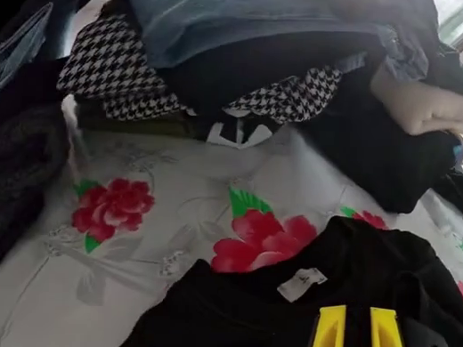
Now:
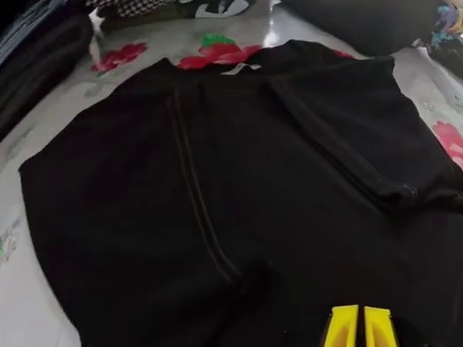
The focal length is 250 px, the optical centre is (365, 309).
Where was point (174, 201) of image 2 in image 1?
out of view
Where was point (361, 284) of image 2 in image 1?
out of view
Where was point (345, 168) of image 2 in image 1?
out of view
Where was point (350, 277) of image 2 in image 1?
out of view
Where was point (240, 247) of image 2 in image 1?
out of view
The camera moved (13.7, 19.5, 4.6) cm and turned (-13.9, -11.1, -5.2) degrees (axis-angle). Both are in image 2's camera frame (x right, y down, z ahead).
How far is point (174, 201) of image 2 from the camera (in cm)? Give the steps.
Match in image 1: out of view, so can't triangulate
Estimated depth: about 14.8 cm
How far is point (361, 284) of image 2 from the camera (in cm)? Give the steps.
Match in image 1: out of view, so can't triangulate
Estimated depth: about 22.0 cm
